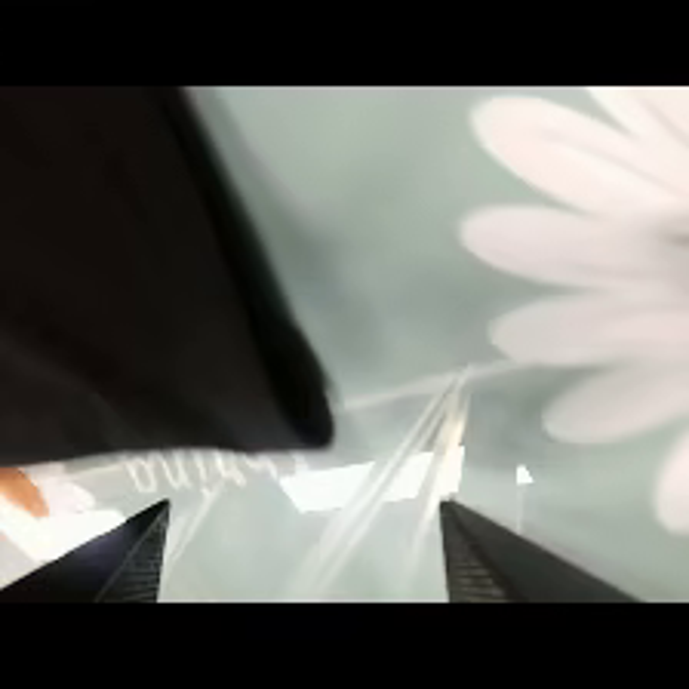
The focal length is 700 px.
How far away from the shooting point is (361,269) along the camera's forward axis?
0.539ft

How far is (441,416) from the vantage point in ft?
0.58

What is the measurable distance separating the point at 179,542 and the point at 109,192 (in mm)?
162

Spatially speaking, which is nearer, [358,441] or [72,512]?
[358,441]

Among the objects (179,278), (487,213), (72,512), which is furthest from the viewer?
(72,512)

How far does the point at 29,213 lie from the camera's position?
20.4 centimetres

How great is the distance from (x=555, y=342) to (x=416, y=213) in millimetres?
40

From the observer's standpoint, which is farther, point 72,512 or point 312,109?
point 72,512

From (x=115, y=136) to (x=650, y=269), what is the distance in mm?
124

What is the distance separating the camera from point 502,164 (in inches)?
5.24

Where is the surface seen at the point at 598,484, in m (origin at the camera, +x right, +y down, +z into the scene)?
(0.070, 0.024, 0.165)

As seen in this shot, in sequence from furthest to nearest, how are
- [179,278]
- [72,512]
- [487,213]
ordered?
[72,512]
[179,278]
[487,213]

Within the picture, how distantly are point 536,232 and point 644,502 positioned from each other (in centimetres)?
7.0

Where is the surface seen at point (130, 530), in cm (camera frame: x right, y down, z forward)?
(-4.0, 3.5, 16.8)

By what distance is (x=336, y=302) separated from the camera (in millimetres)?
174

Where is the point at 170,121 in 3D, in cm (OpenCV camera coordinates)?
(-3.0, -6.1, 16.5)

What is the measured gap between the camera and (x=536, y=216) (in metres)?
0.14

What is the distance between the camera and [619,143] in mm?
121

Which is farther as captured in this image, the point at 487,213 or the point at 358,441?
the point at 358,441

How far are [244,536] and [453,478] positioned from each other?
10.3 cm

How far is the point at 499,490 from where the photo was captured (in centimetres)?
18.3

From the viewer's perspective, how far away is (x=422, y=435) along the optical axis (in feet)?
0.61

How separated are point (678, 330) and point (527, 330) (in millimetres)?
29
